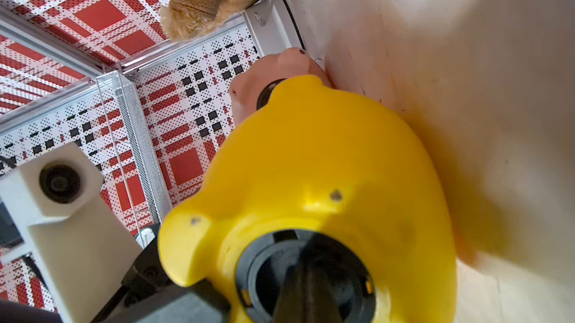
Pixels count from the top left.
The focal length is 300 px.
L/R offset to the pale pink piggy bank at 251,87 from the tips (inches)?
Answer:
1.8 inches left.
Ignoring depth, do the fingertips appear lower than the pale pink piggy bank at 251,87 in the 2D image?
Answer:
Yes.
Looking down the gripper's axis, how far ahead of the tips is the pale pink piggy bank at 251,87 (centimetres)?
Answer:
17.5 centimetres.
